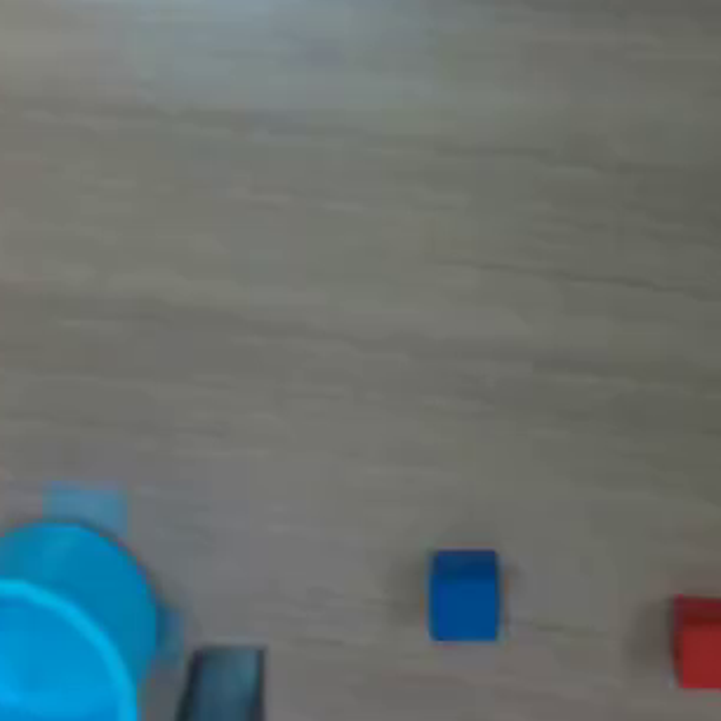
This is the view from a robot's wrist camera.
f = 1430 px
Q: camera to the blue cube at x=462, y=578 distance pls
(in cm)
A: 56
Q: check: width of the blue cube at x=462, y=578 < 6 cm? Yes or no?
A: Yes
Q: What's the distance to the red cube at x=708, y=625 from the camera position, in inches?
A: 22
